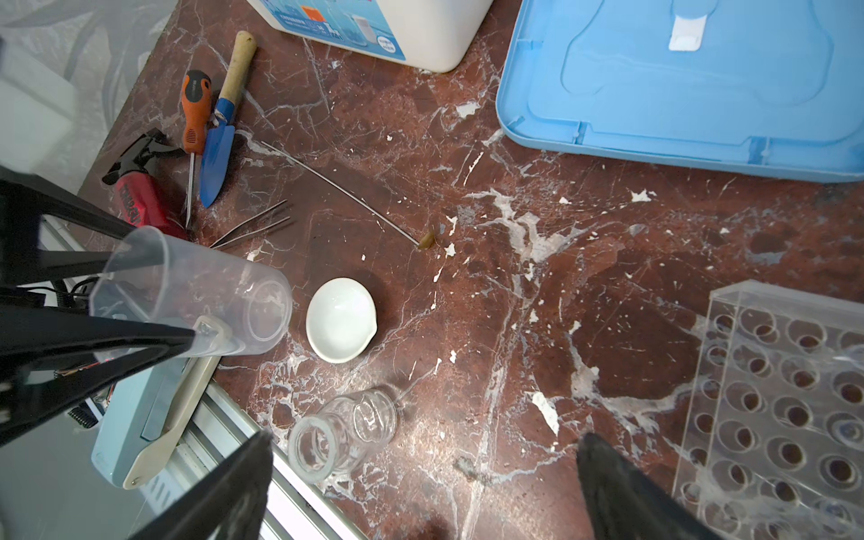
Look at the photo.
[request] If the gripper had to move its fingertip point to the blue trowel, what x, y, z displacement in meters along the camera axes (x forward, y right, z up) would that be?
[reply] (0.276, -0.243, 0.206)
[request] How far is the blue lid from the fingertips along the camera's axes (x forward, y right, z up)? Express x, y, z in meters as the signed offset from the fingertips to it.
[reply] (0.108, 0.219, 0.156)
